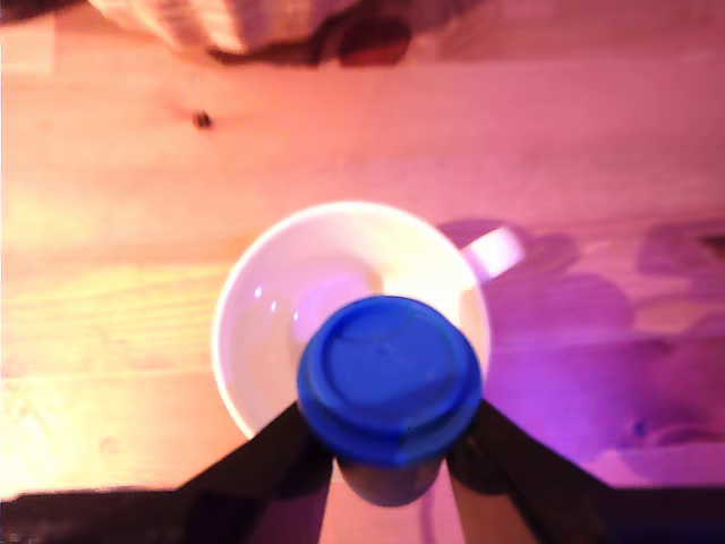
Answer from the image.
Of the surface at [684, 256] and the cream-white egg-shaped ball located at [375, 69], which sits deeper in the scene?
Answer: I don't see any cream-white egg-shaped ball in this image.
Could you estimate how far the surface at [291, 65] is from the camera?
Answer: 25.3 centimetres.
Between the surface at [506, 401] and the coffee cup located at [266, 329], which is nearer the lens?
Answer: The coffee cup located at [266, 329].
